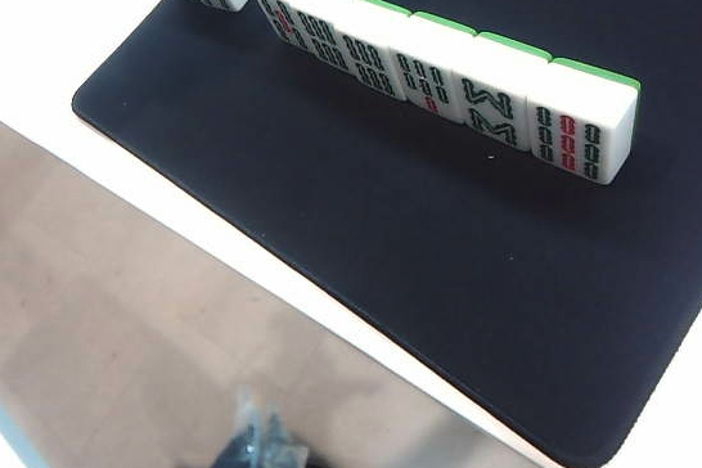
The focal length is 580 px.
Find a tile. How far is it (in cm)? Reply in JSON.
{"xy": [583, 106], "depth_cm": 20.7}
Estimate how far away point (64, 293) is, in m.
1.24
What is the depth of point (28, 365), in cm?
119.3
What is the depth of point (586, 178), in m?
0.24
